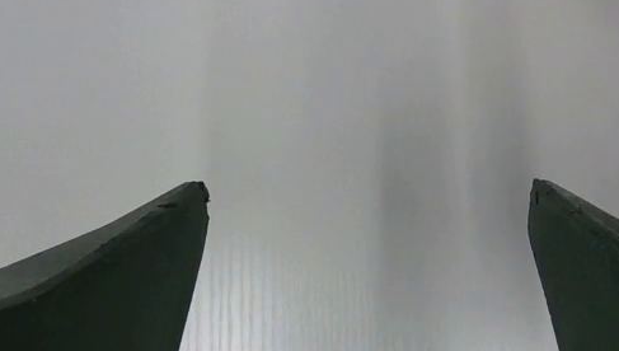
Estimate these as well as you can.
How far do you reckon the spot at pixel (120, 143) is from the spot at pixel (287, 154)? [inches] I'd say 3.4 inches.
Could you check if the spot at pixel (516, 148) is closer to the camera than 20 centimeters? No.
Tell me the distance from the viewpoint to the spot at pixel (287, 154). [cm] Close to 26.2 centimeters.
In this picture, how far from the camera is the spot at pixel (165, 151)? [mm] Roughly 276 millimeters.
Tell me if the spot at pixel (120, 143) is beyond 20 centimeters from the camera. Yes.
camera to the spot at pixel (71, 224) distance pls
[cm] About 28.1 centimeters from the camera.
